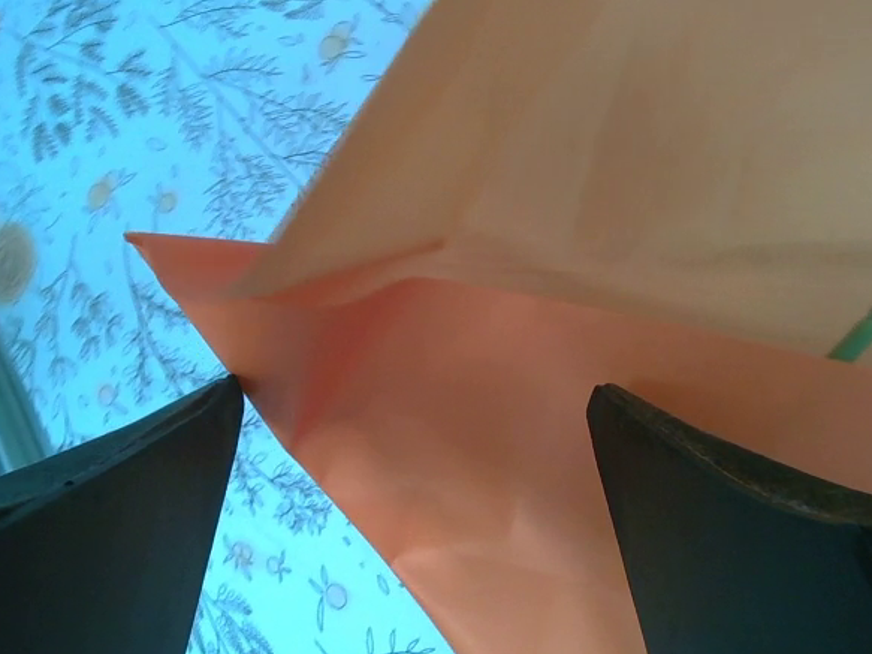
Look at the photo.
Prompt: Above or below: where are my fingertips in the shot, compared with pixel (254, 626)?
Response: Above.

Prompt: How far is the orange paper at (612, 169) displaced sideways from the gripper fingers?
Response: Right 2.4 in.

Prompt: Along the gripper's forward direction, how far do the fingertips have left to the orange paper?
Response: Approximately 3.0 in.

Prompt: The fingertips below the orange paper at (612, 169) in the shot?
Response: Yes.

